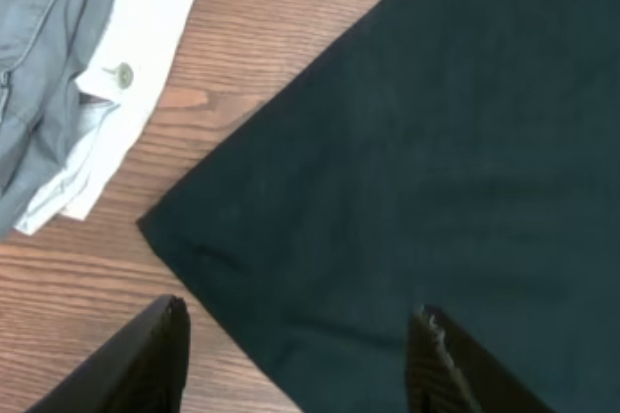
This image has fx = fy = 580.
**Question:** The black fabric seen at <558, 159> closer than 20 cm to the fingertips? Yes or no?
**Answer:** No.

**Question:** Along the approach axis only, how far from the fingertips to the cloth seen at <123, 77>, in cm? Roughly is fine. Digits only.
**Answer:** 27

**Question:** Relative to my fingertips, how far to the side is the cloth seen at <123, 77>, in cm? Roughly is fine.
**Answer:** 11 to the left

